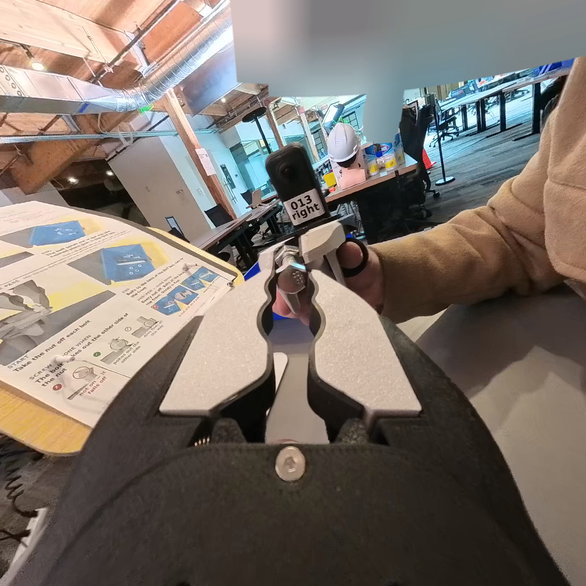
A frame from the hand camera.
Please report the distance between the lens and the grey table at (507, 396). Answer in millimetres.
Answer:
approximately 269 millimetres
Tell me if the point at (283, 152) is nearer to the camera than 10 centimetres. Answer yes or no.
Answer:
no
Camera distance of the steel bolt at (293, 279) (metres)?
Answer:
approximately 0.137 metres
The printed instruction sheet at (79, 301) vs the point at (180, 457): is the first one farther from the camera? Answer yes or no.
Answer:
yes
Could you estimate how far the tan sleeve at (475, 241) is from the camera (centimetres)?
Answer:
approximately 32.6 centimetres
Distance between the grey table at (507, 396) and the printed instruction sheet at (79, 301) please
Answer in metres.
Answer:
approximately 0.512 metres
